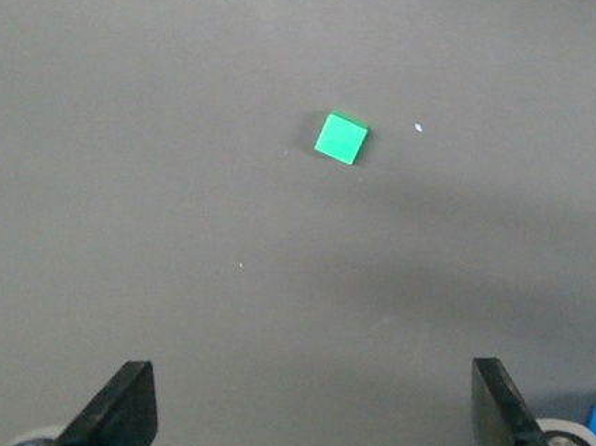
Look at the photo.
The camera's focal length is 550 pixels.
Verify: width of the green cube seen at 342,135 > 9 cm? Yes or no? no
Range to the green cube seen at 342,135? Around 49.2 cm.
